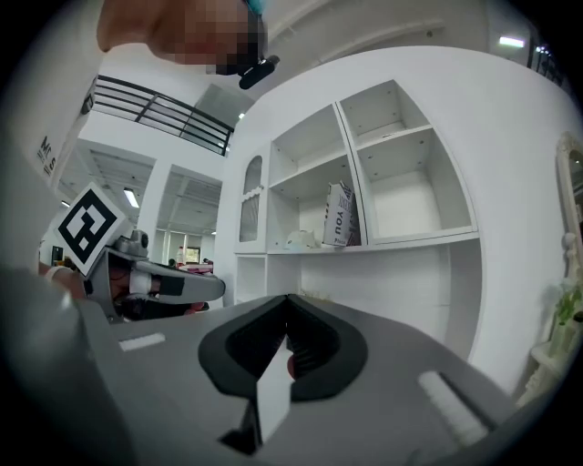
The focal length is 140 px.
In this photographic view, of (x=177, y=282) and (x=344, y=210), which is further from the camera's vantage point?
(x=344, y=210)

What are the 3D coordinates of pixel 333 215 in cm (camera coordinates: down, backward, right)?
(-3.8, -34.3, 10.9)

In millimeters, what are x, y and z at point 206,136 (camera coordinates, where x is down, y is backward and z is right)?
(-1728, -2030, -1575)

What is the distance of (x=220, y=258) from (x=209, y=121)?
8.565 ft

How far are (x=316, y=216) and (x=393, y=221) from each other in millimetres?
382

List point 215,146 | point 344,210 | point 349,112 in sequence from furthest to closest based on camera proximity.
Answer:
point 215,146, point 349,112, point 344,210

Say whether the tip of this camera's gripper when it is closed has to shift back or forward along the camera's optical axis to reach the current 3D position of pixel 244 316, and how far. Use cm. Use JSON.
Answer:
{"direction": "back", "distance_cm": 3.4}

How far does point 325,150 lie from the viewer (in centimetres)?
76.5

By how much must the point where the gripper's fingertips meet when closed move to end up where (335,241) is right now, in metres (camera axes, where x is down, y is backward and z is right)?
(-0.023, -0.236, 0.120)

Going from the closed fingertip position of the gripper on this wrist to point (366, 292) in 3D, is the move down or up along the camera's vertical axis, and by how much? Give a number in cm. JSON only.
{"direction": "down", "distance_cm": 21.9}

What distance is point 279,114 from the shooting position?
1275mm

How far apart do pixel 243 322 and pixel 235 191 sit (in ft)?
5.537

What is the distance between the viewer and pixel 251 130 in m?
1.647

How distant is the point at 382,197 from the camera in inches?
21.14

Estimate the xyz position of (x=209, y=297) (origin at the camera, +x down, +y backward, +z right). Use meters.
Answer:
(0.067, -0.118, -0.081)

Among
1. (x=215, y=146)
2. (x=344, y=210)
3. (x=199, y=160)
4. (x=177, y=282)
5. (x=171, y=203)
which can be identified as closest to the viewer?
(x=177, y=282)

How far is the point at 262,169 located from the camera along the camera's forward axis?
0.710m

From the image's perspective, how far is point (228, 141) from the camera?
88.75 inches

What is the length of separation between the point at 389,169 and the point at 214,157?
2.369 meters

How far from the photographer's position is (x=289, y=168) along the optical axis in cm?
81.2

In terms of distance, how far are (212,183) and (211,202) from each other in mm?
760

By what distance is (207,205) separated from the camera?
2.764 meters

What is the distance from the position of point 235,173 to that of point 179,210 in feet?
8.146

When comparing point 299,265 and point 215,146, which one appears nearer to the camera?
point 299,265

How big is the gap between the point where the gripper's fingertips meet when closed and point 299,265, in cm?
65.0

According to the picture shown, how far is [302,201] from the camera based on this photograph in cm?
81.6

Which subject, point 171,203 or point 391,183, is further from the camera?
point 171,203
